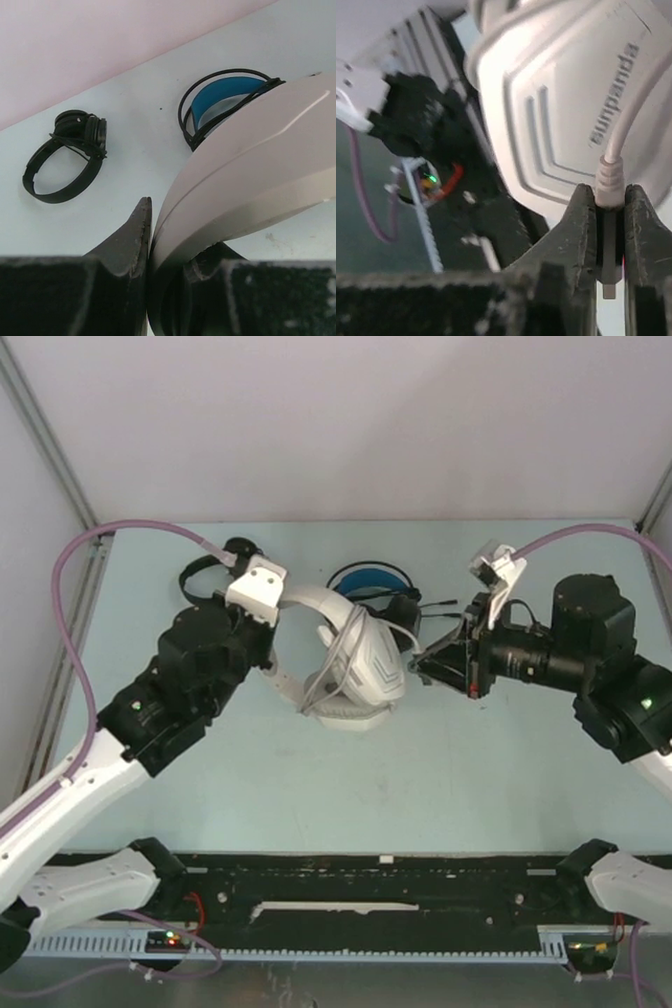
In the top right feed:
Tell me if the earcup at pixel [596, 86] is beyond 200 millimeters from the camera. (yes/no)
no
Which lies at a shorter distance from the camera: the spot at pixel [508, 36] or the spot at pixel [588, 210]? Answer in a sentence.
Between the spot at pixel [588, 210] and the spot at pixel [508, 36], the nearer to the camera turns out to be the spot at pixel [588, 210].
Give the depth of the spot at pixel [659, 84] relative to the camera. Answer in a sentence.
The distance from the camera to the spot at pixel [659, 84] is 151 millimeters.
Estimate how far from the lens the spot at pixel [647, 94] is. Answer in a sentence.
The distance between the lens and the spot at pixel [647, 94] is 144 millimeters.
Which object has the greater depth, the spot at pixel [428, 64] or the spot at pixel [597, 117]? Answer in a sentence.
Between the spot at pixel [428, 64] and the spot at pixel [597, 117], the object deeper in the scene is the spot at pixel [428, 64].
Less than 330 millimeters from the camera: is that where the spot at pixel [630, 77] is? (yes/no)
yes
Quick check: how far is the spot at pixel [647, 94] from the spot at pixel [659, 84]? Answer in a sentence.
The straight-line distance between the spot at pixel [647, 94] and the spot at pixel [659, 84] is 11 millimeters.
